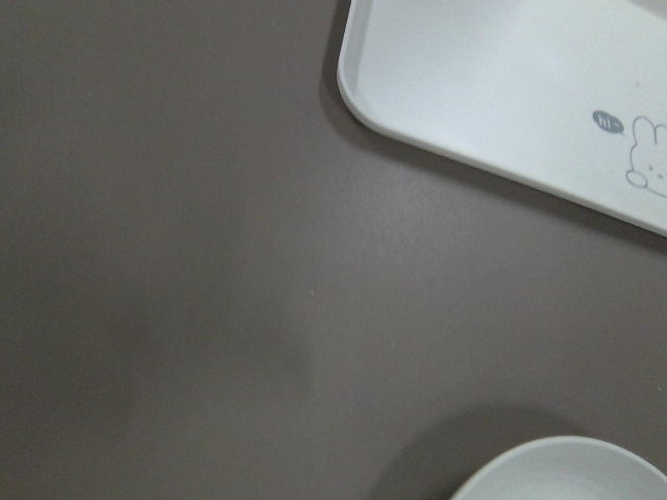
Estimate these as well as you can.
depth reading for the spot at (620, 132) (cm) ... 31.1
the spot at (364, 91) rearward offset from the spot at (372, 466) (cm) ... 4.3
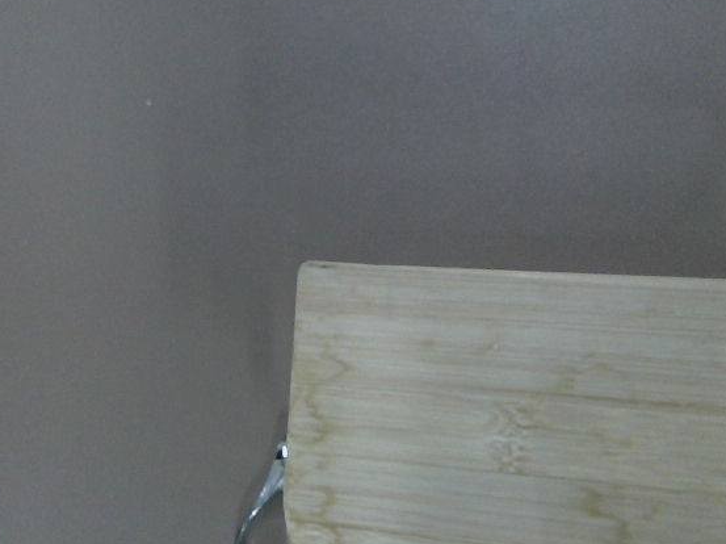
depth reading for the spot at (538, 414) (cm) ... 20.4
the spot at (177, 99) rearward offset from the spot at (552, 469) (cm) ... 4.3
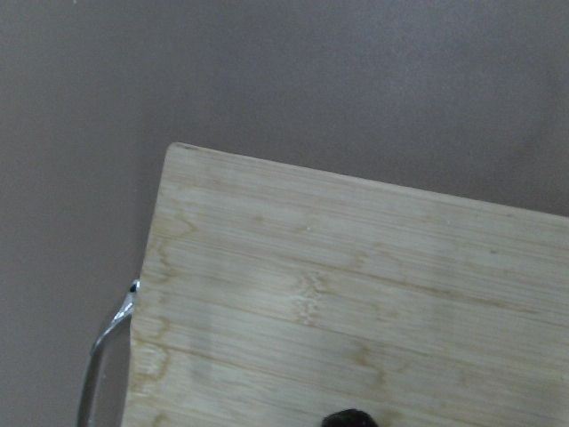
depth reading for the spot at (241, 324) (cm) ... 18.6
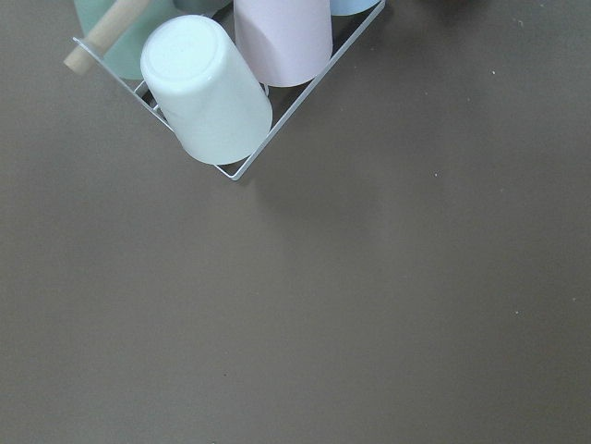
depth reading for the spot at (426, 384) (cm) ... 38.1
